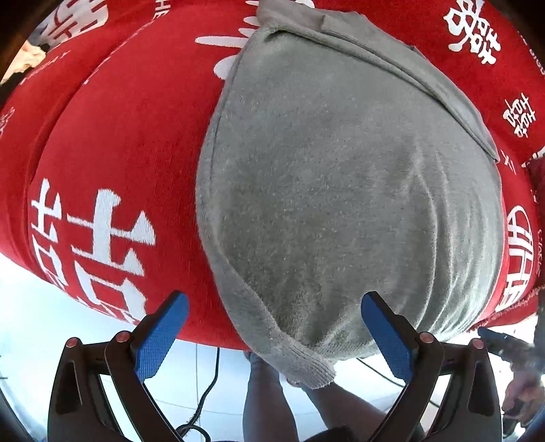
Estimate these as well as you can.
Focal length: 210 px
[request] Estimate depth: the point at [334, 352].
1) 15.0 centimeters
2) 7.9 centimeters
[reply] 1) 15.0 centimeters
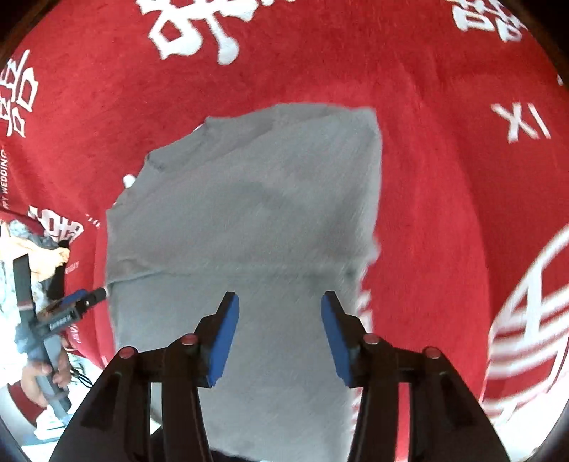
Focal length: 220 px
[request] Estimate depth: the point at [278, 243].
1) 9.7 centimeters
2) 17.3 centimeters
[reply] 2) 17.3 centimeters
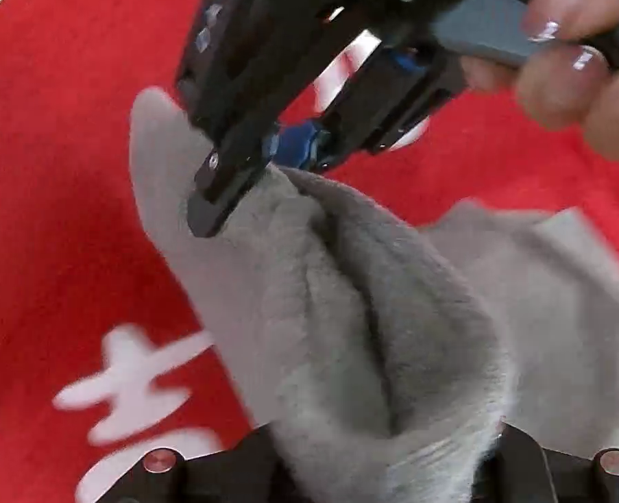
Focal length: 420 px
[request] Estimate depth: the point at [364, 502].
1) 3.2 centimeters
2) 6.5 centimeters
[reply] 2) 6.5 centimeters
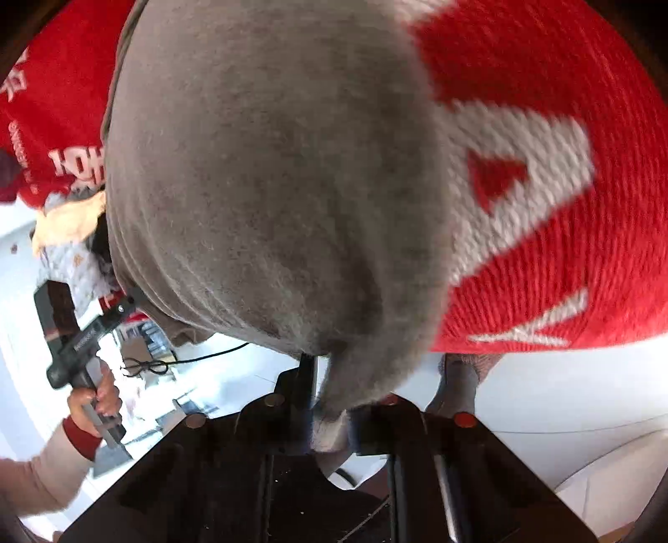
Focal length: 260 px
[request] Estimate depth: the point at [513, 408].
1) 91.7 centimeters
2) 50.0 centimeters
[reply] 2) 50.0 centimeters
